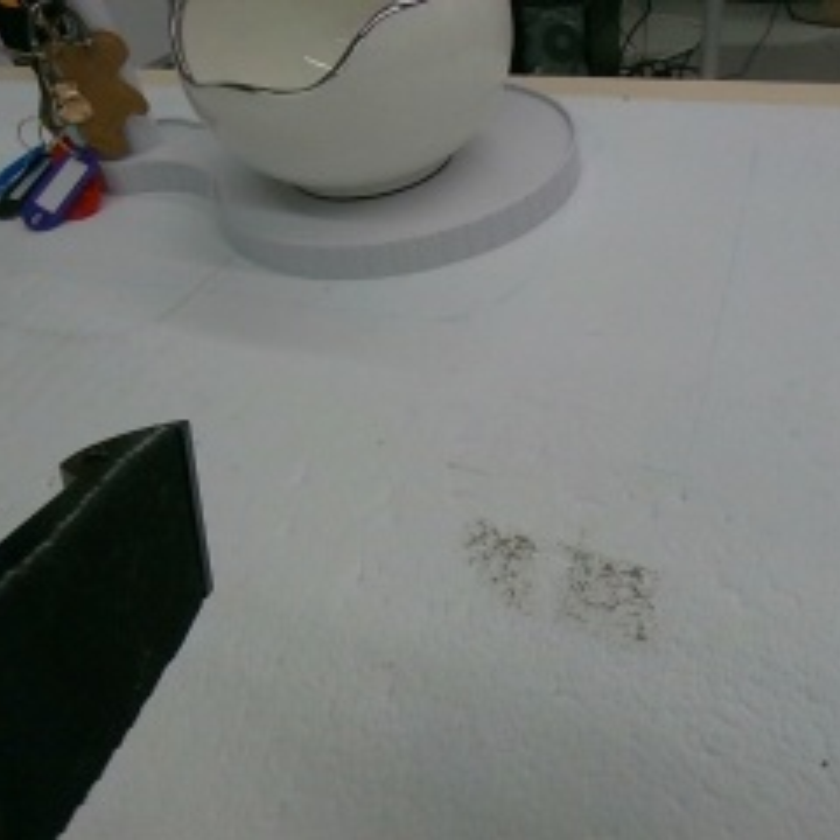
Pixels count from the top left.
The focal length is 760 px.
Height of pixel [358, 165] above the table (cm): 4
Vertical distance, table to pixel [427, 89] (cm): 6
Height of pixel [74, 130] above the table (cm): 3
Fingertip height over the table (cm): 8
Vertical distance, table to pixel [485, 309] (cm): 0
